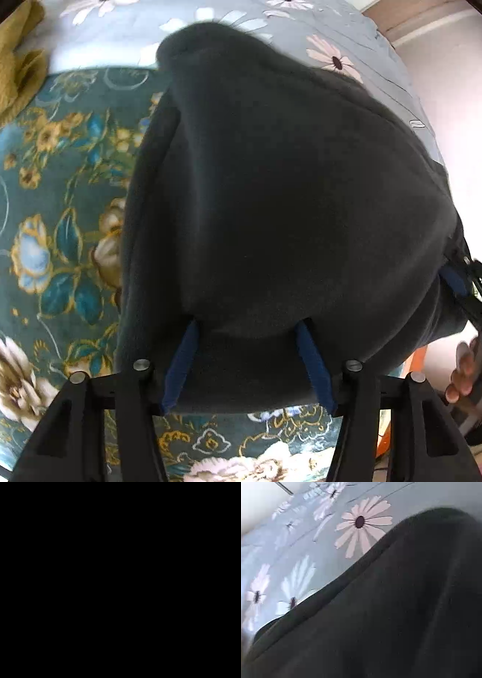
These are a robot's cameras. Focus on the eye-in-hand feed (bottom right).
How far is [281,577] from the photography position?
53.4 cm

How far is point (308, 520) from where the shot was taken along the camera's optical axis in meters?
0.629

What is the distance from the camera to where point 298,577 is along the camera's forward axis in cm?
48.2

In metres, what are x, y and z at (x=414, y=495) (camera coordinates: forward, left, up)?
(0.369, -0.085, 0.155)

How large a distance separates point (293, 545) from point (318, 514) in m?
0.108

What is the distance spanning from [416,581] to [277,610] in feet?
1.451

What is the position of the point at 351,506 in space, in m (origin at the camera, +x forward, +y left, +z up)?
(0.491, 0.030, 0.171)

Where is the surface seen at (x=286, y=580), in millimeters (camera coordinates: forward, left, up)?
(510, 180, 6)

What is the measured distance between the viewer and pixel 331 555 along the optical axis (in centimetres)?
43.4

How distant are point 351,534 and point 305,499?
0.463 m

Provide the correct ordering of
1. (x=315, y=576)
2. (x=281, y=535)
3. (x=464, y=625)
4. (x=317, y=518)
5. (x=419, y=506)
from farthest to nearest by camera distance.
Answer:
(x=281, y=535) > (x=317, y=518) > (x=315, y=576) > (x=419, y=506) > (x=464, y=625)

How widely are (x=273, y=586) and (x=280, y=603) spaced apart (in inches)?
2.99

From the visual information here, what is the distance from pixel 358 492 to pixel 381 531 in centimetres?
20.3

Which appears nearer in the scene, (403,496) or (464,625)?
(464,625)

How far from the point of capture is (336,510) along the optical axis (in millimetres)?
528

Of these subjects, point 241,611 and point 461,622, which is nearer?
point 461,622

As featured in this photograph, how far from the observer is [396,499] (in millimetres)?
391

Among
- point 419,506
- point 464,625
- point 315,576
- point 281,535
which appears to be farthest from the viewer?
point 281,535

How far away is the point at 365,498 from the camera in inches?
18.53

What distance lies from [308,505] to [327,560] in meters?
0.369

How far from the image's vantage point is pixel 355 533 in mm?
415

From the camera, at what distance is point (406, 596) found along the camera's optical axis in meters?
0.133

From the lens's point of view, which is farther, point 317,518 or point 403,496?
point 317,518
